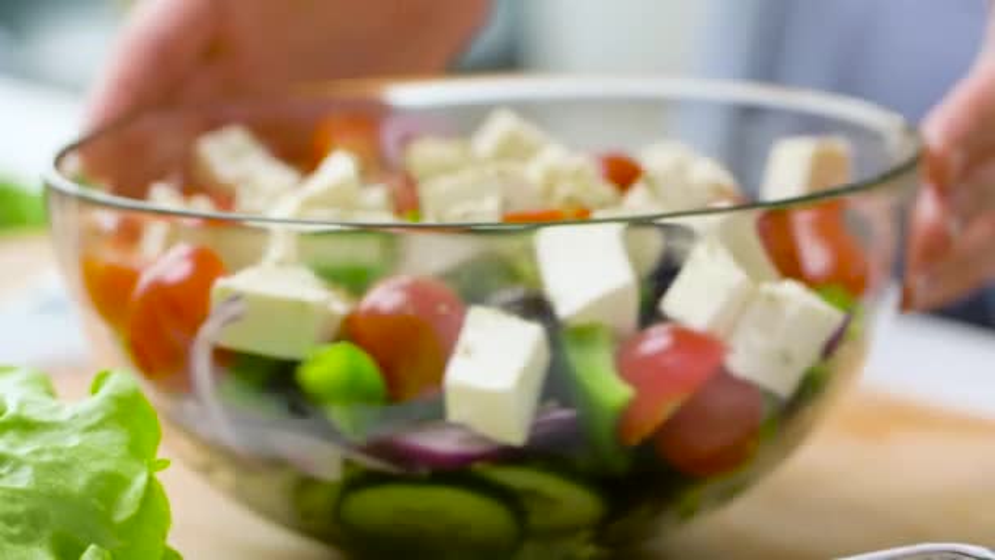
### Compute the depth of the cherry tomato seen at (171, 310) in camera coordinates. (Unit: cm) Number only.
49.4

### What's the range from the camera to the transparent glass bowl rim in cm? Number only.
68.5

### Please report the distance between the lens and the red onion slice seen at (252, 428). (Unit: cm) Number only.
50.2

### Find the distance between the white cheese cube seen at (280, 311) and the camera. (Unit: cm) Number only.
47.8

### Measured from the camera, is the surface at (405, 426) farther than the surface at (971, 92)? True or false?
false

### Give the 3D distance separating the white cheese cube seen at (280, 311) and the cherry tomato seen at (171, 310). (Unit: cm) Number only.
2.9

### what depth is the surface at (953, 59) at
(Unit: cm) Number only.
91.6

